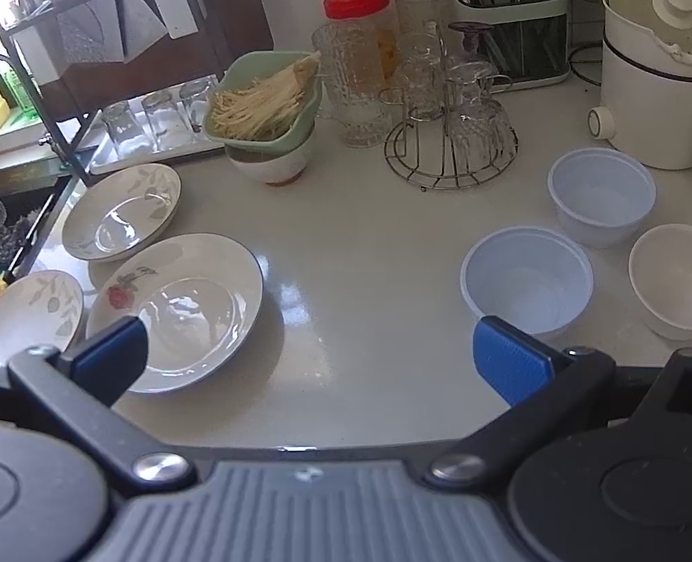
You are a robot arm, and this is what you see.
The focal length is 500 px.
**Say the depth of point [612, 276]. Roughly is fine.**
454 millimeters.

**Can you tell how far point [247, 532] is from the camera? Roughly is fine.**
Estimated at 49 millimeters.

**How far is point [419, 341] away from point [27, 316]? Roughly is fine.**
roughly 490 millimeters

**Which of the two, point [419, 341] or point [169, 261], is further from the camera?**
Point [169, 261].

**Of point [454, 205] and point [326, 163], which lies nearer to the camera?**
Point [454, 205] is closer.

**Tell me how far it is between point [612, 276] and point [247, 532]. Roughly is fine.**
About 489 millimeters, straight-line.

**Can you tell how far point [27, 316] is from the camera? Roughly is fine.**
Around 567 millimeters.

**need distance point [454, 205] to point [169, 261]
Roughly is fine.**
I'd say 331 millimeters.

